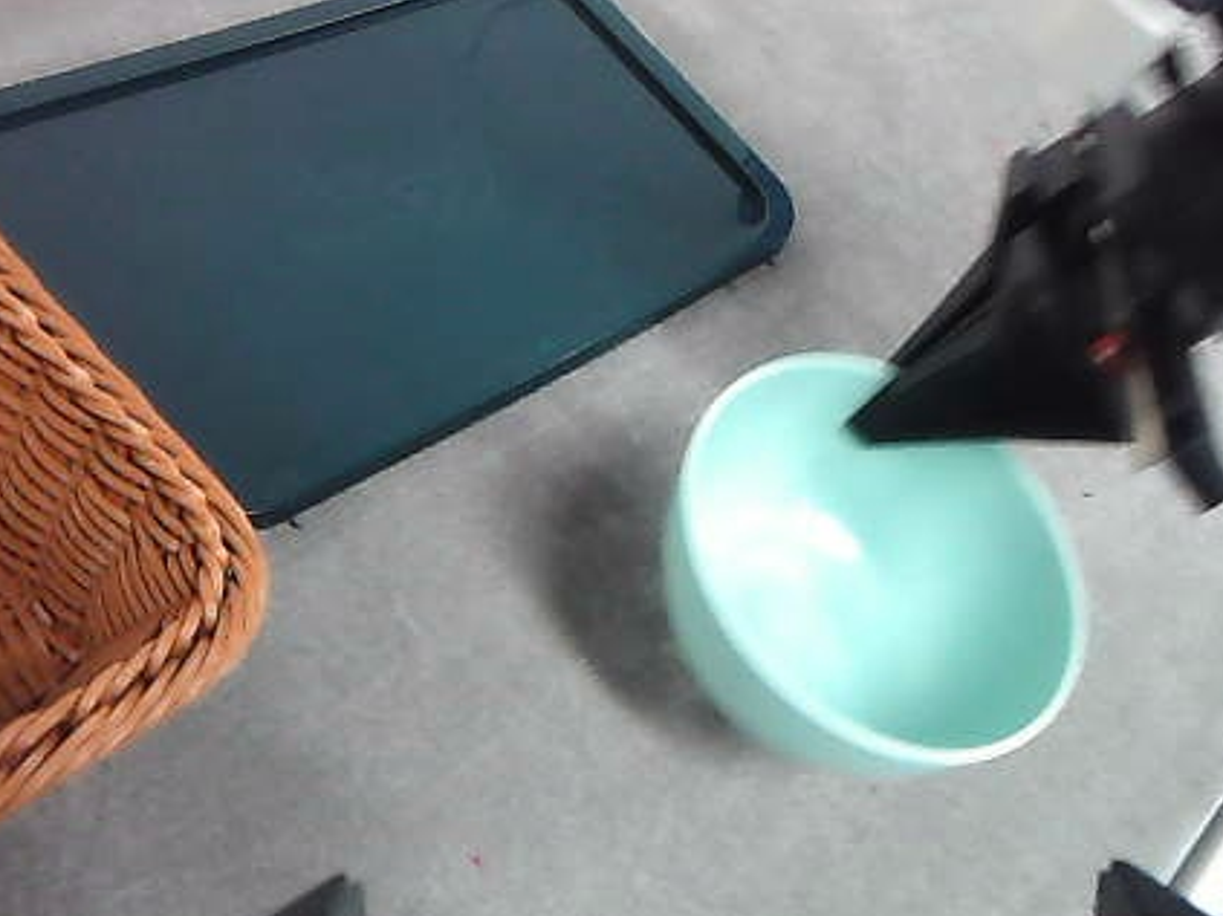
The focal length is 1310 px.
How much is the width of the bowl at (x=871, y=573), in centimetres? 12.0 centimetres
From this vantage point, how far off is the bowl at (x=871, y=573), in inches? 16.3 inches
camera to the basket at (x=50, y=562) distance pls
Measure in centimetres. 32.2 centimetres
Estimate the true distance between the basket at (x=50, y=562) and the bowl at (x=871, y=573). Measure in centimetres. 23.0 centimetres
